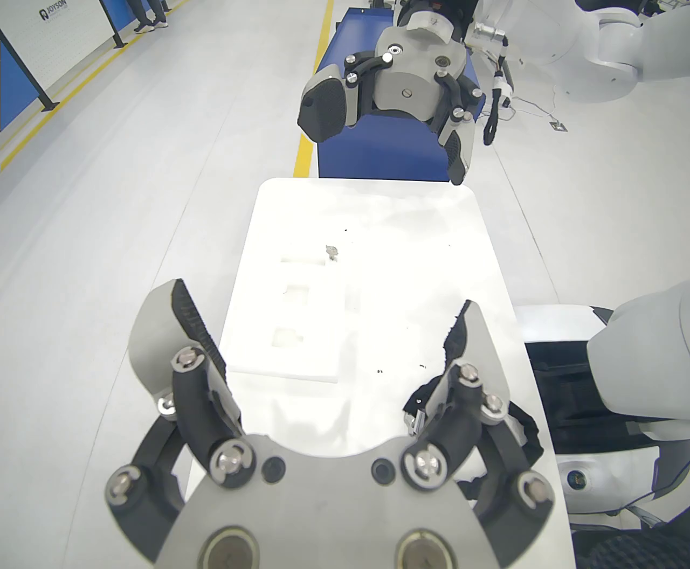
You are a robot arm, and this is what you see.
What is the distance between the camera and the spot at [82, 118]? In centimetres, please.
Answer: Close to 202.5 centimetres.
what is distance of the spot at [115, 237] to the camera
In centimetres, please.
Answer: Somewhere near 139.8 centimetres.
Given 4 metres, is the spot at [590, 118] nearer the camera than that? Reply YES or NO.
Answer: YES
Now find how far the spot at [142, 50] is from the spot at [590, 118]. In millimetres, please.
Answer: 4673 millimetres
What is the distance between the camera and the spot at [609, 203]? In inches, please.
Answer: That's 60.7 inches.
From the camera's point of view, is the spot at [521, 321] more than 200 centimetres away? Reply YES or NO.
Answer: NO
